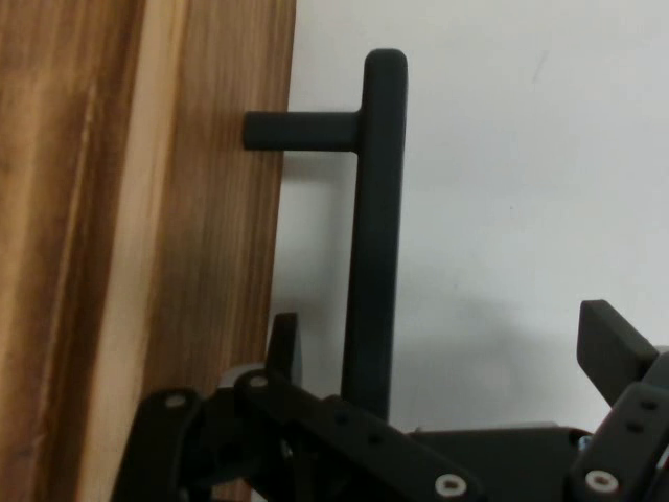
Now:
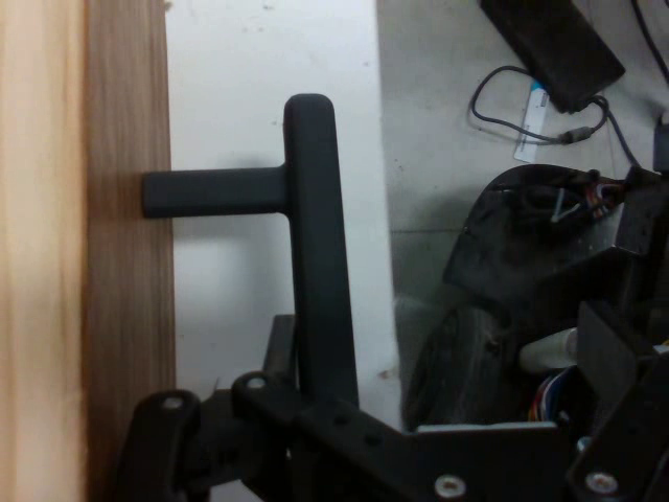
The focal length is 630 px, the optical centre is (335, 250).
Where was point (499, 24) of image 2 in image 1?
out of view
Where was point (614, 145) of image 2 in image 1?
out of view
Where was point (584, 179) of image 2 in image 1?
out of view
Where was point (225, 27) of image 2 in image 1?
out of view
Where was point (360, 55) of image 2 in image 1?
out of view
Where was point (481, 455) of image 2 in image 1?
on the gripper
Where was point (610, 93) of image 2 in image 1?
out of view
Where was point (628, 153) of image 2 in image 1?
out of view
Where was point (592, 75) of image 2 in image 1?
out of view
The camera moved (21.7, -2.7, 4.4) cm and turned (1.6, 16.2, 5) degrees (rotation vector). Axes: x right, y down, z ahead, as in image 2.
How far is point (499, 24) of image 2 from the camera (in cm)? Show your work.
Match in image 1: out of view, so can't triangulate
Depth by eye ~ 90.7 cm
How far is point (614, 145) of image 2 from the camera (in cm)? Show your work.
Match in image 1: out of view, so can't triangulate
Depth by eye ~ 87.9 cm
